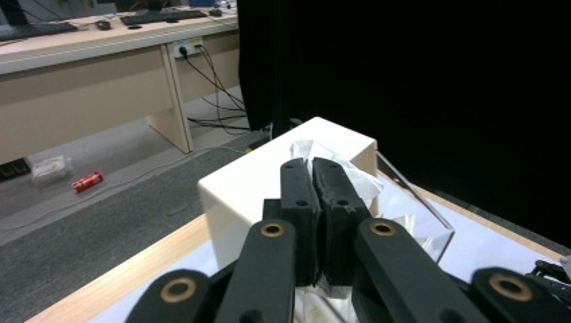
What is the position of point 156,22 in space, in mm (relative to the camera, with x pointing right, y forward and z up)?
(-666, 1502, 723)

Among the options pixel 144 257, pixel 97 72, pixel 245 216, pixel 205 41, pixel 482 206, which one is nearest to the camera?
pixel 245 216

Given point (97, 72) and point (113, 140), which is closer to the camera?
point (97, 72)

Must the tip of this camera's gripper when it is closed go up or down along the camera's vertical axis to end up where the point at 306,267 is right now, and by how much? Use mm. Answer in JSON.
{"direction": "down", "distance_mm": 22}

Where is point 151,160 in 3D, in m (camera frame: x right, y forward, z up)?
(-0.801, 1.742, 0.006)

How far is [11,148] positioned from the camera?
1.217m

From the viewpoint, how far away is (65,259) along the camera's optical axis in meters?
1.203

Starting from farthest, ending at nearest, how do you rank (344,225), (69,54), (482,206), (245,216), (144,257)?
(69,54)
(482,206)
(144,257)
(245,216)
(344,225)

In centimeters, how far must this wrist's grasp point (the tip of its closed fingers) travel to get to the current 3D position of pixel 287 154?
11.8

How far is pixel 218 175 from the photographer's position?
0.210m

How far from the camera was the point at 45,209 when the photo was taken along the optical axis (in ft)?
4.715

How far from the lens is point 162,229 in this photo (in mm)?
1321

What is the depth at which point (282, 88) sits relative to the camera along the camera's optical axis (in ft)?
5.047

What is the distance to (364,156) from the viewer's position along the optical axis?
255 mm

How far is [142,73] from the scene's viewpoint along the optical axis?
1.424 m

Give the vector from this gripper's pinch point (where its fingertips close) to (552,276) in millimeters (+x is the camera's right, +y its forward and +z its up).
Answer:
(323, 249, -136)

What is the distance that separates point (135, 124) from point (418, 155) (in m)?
1.882

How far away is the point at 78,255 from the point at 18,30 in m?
1.054

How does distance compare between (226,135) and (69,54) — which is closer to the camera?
(69,54)

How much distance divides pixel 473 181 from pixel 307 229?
118.7 centimetres

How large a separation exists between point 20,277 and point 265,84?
134.7 centimetres

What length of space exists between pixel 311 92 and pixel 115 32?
95.0 centimetres

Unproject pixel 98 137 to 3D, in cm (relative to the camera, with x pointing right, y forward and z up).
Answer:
(-126.2, 196.3, 16.1)

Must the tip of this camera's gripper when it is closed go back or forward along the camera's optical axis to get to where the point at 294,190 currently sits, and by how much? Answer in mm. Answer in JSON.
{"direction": "back", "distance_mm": 25}

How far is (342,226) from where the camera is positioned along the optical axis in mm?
78

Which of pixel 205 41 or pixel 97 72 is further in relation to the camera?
pixel 205 41

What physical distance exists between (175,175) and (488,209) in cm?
147.4
